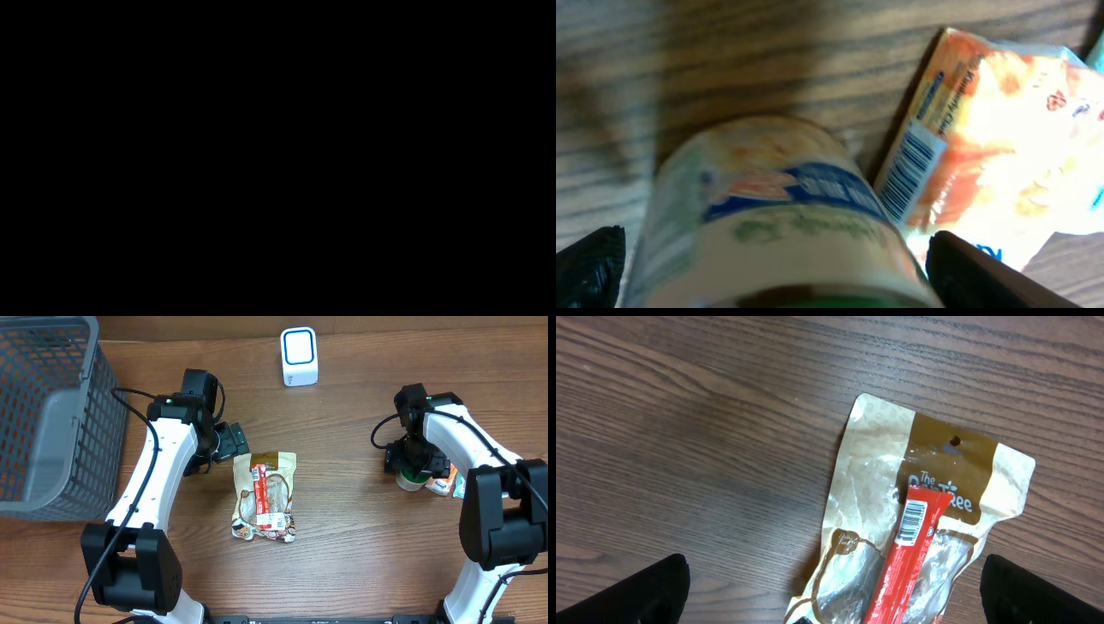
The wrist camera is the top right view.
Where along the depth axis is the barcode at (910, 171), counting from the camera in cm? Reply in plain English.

10 cm or so.

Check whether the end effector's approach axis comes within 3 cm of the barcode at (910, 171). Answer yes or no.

No

